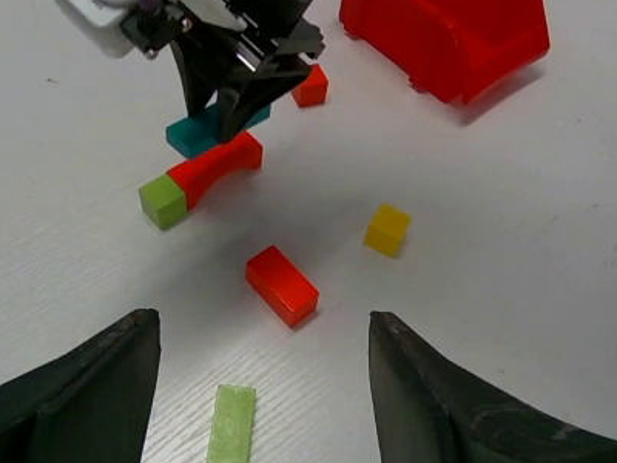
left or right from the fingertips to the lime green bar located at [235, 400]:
left
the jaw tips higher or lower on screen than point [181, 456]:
higher
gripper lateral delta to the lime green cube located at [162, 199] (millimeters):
left by 83
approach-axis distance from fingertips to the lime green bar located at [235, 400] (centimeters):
9
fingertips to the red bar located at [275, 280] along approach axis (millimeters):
167
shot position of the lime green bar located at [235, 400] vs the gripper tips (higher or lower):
lower
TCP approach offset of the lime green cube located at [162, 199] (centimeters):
23
